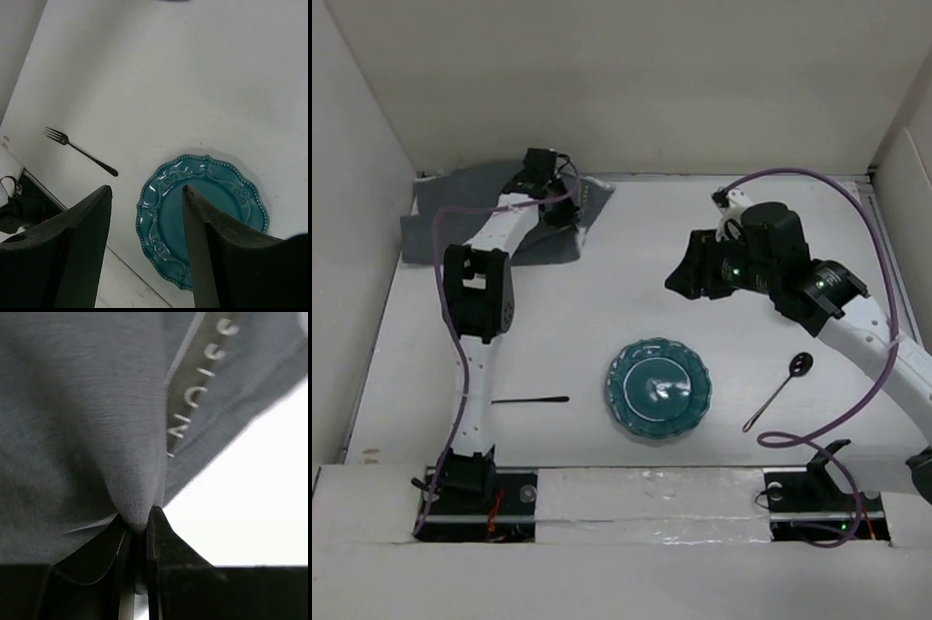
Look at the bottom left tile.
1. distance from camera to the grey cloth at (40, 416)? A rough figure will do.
6 inches
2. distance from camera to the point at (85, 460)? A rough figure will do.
6 inches
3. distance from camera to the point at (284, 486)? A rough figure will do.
8 inches
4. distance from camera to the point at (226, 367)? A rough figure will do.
7 inches
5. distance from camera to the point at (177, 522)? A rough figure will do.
7 inches
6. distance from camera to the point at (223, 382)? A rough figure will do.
7 inches
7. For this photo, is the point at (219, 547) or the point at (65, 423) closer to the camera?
the point at (65, 423)
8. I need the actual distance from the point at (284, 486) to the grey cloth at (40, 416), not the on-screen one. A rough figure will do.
6 inches
